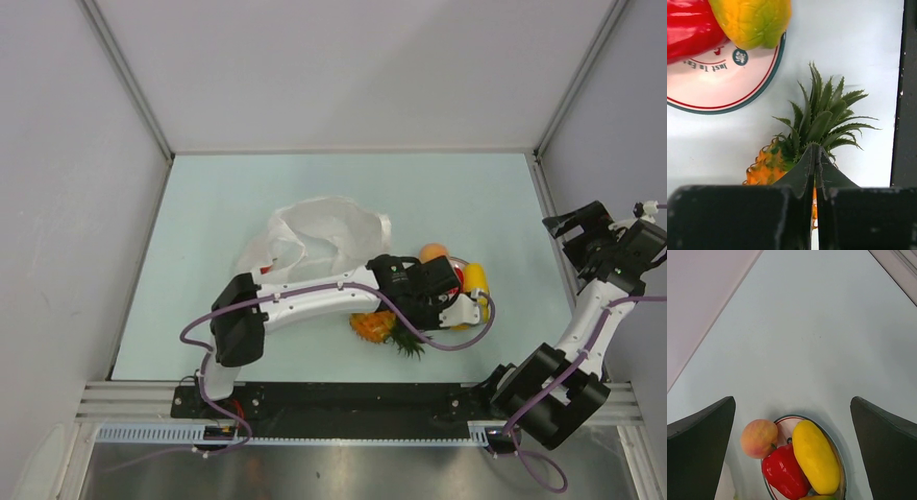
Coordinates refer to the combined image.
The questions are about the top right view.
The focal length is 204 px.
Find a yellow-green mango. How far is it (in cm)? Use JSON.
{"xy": [753, 21], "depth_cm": 15.1}
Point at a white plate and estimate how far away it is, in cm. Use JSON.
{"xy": [727, 106], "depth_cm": 23.9}
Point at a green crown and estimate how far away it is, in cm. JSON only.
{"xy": [823, 117], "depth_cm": 20.7}
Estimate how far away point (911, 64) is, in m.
0.224
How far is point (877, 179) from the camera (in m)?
0.289
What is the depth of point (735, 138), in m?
0.277
